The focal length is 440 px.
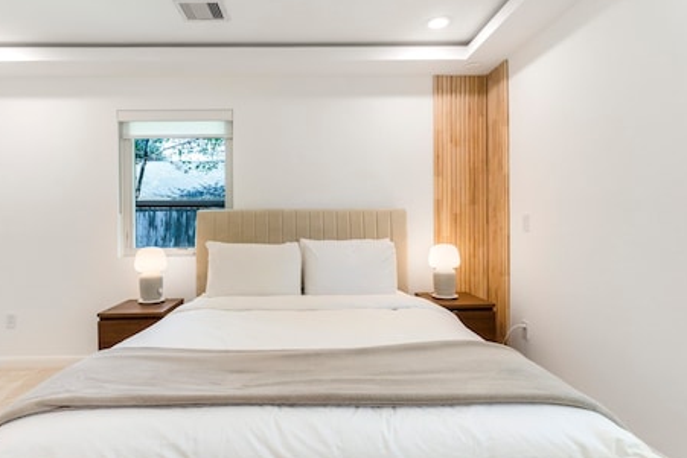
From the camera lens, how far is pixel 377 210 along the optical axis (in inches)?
137

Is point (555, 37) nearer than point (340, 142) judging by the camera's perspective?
Yes

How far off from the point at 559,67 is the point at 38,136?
3738mm

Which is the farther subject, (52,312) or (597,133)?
(52,312)

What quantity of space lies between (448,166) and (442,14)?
1140 millimetres

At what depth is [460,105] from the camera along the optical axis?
3.64 meters

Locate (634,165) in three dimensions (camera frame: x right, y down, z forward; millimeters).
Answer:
(1354, -296, 2203)

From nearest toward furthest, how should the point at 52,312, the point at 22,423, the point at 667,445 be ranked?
the point at 22,423
the point at 667,445
the point at 52,312

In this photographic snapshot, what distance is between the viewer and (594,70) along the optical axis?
8.12ft

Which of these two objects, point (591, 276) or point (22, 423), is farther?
point (591, 276)

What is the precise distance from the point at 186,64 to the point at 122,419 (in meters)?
2.71

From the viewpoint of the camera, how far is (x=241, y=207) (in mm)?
3466

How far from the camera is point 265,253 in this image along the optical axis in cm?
302

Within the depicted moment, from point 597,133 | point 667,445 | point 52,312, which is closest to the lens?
point 667,445

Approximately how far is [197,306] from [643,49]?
8.57 feet

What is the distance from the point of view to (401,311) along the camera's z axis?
2.54 metres

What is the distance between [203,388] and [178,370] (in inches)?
7.8

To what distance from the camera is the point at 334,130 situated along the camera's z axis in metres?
3.54

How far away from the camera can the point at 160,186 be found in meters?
3.57

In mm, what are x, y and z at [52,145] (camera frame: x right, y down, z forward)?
(-2316, -665, 3316)

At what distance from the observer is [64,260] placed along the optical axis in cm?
330

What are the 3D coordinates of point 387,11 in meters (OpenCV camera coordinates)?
(0.26, -1.34, 2.79)

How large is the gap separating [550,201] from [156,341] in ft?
7.98
